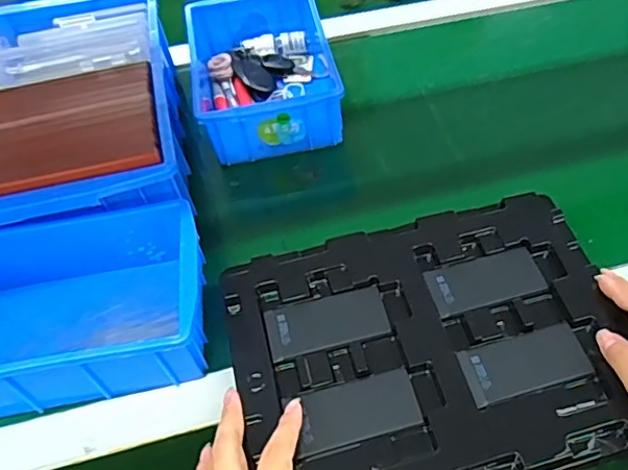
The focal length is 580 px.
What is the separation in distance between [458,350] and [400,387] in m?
0.049

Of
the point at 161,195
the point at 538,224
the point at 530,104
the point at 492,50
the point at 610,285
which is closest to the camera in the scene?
the point at 610,285

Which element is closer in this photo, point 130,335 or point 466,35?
point 130,335

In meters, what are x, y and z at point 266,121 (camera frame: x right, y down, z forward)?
(-0.039, -0.101, 0.572)

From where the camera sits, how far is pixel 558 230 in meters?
0.446

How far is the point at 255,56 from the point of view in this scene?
0.682 metres

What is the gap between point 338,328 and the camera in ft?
1.370

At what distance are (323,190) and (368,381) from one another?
0.731 ft

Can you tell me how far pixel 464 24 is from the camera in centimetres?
72.8

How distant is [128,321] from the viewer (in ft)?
1.558

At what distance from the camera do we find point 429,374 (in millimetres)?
381

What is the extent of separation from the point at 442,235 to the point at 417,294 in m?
0.060

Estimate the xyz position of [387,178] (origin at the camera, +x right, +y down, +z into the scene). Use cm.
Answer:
(7.2, -5.0, 55.2)

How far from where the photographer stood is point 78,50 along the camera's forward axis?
60.8cm

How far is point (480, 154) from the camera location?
0.556 meters

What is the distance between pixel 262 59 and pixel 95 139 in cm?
22.3

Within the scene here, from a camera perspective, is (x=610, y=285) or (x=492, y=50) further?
(x=492, y=50)

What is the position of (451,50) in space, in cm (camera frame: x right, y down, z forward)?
(16.2, -20.7, 68.6)

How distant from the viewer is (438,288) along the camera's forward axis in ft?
1.404

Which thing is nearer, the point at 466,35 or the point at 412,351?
the point at 412,351

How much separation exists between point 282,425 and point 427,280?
0.514 feet

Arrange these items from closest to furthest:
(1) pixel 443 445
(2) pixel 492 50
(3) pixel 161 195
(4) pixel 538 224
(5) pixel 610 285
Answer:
(1) pixel 443 445
(5) pixel 610 285
(4) pixel 538 224
(3) pixel 161 195
(2) pixel 492 50

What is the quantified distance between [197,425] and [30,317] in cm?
18.5
